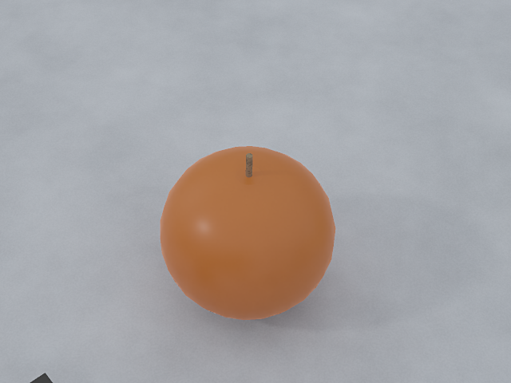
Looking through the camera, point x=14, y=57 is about 428 mm away.
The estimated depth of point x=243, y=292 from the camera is 267 mm.
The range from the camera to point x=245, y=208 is 263 mm.
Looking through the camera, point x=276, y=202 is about 266 mm away.
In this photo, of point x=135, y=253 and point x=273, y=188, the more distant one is point x=135, y=253.
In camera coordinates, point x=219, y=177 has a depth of 273 mm.
